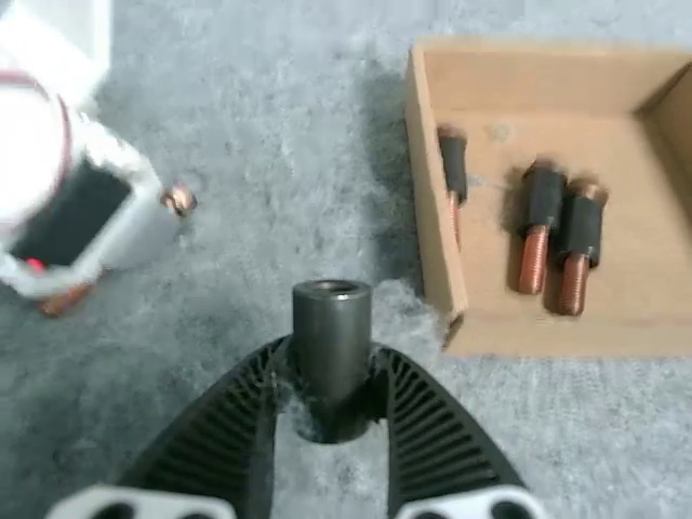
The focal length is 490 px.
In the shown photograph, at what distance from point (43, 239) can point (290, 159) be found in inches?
5.08

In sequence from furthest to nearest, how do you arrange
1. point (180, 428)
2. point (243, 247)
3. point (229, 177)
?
1. point (229, 177)
2. point (243, 247)
3. point (180, 428)

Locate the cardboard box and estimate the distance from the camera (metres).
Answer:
(431, 205), 0.195 metres

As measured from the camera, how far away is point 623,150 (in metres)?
0.277

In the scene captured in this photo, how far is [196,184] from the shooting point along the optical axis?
234mm

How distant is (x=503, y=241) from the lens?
0.232 meters

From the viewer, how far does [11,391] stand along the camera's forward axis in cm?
17.2

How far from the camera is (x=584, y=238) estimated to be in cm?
21.9

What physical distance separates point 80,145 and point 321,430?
4.29 inches

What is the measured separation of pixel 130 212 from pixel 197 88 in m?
0.137

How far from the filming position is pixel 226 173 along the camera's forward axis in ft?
0.785

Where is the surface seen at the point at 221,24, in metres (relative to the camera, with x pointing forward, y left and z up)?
(0.311, 0.088, 0.150)

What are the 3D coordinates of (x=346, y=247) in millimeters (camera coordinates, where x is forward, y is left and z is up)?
(222, 6, 6)

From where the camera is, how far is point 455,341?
18.1cm

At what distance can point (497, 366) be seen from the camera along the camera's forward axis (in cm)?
19.6

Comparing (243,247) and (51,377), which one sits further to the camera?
(243,247)

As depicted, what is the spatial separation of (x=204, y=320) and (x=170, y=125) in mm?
117

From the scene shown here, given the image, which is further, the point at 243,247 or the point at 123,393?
the point at 243,247

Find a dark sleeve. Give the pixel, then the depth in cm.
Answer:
(330,324), 10.8 cm
